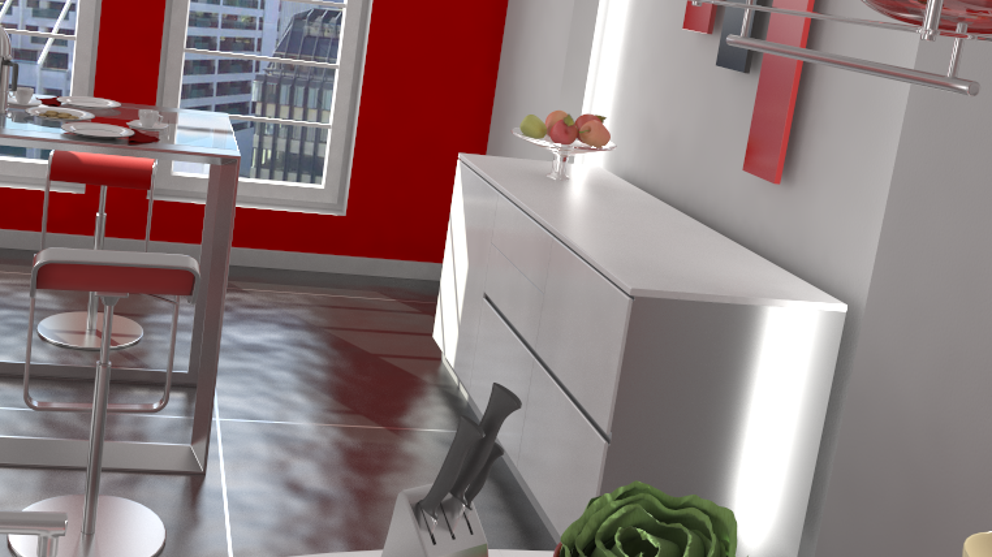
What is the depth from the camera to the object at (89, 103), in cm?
392.7
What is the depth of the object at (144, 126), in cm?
364.1
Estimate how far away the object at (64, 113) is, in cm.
363.2
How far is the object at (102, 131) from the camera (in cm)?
343.4
